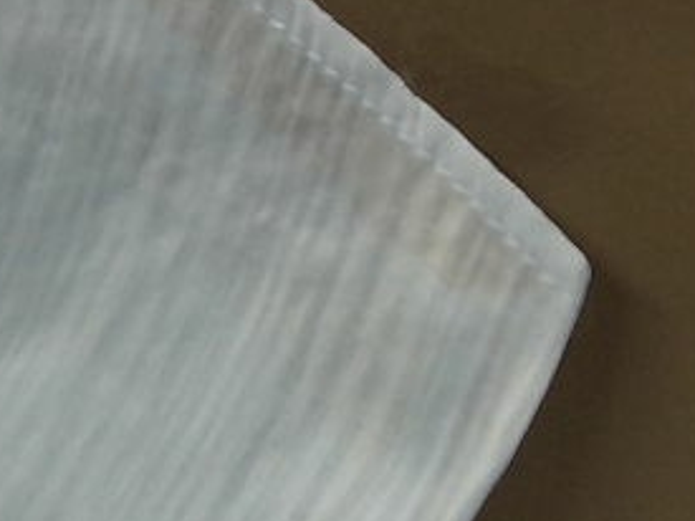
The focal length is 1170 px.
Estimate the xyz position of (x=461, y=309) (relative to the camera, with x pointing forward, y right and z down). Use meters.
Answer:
(0.182, 0.017, 0.007)

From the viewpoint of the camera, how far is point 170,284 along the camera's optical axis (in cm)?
19.1

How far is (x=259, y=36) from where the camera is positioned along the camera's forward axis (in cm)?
18.2

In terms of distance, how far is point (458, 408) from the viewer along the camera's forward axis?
0.184m

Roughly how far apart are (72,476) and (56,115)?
6.1 cm

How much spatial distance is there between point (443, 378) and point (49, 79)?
0.079 m

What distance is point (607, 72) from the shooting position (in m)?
0.174

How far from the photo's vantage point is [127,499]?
19.6cm

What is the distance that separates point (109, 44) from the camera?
0.599ft

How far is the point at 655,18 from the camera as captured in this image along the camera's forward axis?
0.171m

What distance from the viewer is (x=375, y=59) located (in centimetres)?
17.7

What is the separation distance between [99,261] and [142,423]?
0.028 meters

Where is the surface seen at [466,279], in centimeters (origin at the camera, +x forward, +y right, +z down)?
(18.1, 1.8, 0.3)

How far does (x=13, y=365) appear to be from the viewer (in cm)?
19.6

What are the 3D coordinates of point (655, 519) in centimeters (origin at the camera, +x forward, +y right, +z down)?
(19.0, 4.7, 4.0)

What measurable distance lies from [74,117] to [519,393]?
83mm

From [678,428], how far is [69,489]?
0.098 metres
